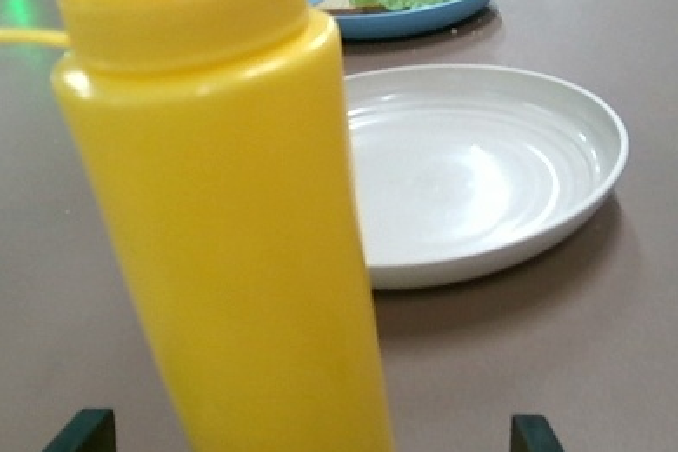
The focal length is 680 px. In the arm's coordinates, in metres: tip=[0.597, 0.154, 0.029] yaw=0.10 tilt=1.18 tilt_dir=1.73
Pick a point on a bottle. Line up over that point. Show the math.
Bottle: pixel (199, 77)
Spot straight below the gripper: (319, 428)
Gap right in the picture: about 0.000 m
Gap up in the picture: about -0.021 m (as if seen from straight overhead; perspective puts the point's pixel above the landing spot)
Picture right, in the arm's axes = (cos(yaw), sin(yaw)) = (cos(0.10), sin(0.10)) = (0.995, 0.100)
Picture up, in the arm's axes = (-sin(yaw), cos(yaw)) = (-0.100, 0.995)
Move = gap right * picture right + gap up * picture up = 0.000 * (0.995, 0.100) + (-0.021) * (-0.100, 0.995) = (0.002, -0.021) m
New position = tip + move = (0.597, 0.154) + (0.002, -0.021) = (0.599, 0.133) m
Distance to move = sqrt(0.002^2 + (-0.021)^2) = 0.021 m
Lined up to begin with (within 0.02 m)? 0.021 >= 0.02, so no
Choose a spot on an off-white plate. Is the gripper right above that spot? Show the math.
Off-white plate: pixel (485, 162)
Spot straight below the gripper: (319, 428)
Gap right in the picture: about 0.069 m
Gap up in the picture: about 0.180 m
Picture right, in the arm's axes = (cos(yaw), sin(yaw)) = (cos(0.10), sin(0.10)) = (0.995, 0.100)
Picture up, in the arm's axes = (-sin(yaw), cos(yaw)) = (-0.100, 0.995)
Move = gap right * picture right + gap up * picture up = 0.069 * (0.995, 0.100) + 0.180 * (-0.100, 0.995) = (0.051, 0.186) m
New position = tip + move = (0.597, 0.154) + (0.051, 0.186) = (0.648, 0.340) m
Distance to move = sqrt(0.051^2 + 0.186^2) = 0.193 m
Lined up (within 0.02 m)? 0.193 >= 0.02, so no
